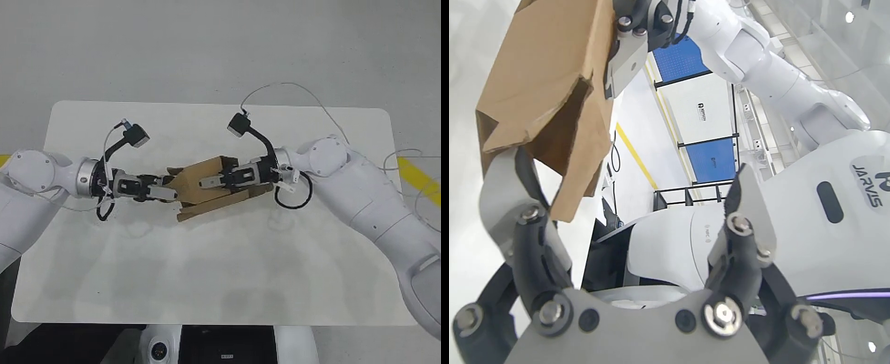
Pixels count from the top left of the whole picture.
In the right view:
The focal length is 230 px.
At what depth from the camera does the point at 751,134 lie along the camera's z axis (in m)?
4.83

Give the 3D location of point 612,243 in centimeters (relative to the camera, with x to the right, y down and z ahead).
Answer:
(-19.4, 21.1, 76.8)

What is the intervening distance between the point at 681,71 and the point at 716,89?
576 mm

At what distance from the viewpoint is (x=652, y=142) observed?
2.92 metres

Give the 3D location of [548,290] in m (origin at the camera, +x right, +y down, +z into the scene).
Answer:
(-0.036, 0.032, 0.064)

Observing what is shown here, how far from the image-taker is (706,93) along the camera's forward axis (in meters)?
3.40

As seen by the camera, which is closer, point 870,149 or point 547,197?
point 547,197

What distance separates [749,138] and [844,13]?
2.67 m

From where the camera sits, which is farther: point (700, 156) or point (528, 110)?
point (700, 156)

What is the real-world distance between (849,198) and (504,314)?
1.390ft

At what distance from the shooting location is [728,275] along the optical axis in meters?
0.08

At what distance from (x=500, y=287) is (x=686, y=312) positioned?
0.06m

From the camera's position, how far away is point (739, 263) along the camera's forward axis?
0.266 ft

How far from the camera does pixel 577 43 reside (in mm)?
92

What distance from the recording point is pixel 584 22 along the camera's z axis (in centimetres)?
9.5

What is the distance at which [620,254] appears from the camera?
28.69 inches

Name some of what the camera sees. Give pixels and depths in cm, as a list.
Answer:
- carton (555,59): 9.4 cm

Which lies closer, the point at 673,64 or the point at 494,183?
the point at 494,183
